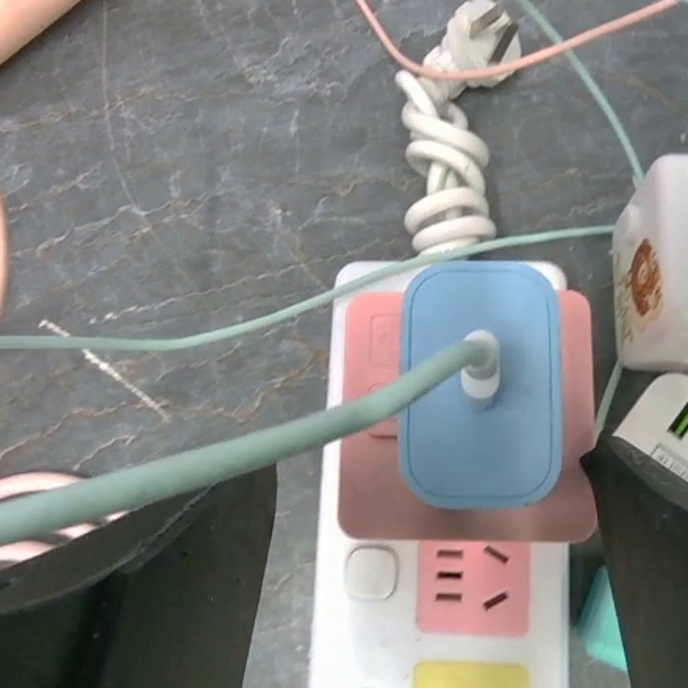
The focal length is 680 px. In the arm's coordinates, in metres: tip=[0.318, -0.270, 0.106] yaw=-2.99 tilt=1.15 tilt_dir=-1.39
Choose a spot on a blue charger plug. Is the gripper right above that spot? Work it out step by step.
Blue charger plug: at (477, 441)
Going straight down, the gripper lands at: (436, 456)
Offset right in the picture ≈ 0.010 m
Offset up in the picture ≈ -0.002 m
Picture right, in the arm's axes = (cos(yaw), sin(yaw)) = (cos(-2.99), sin(-2.99)) = (-0.989, -0.151)
Picture up, in the arm's axes = (-sin(yaw), cos(yaw)) = (0.151, -0.989)
Move = offset right · picture right + offset up · picture up = 0.010 · (-0.989, -0.151) + (-0.002) · (0.151, -0.989) = (-0.010, 0.000) m
New position = tip + move = (0.318, -0.270) + (-0.010, 0.000) = (0.308, -0.270) m
Distance to move = √((-0.010)² + 0.000²) = 0.010 m
Lined up (within 0.02 m)? 0.010 < 0.02, so yes
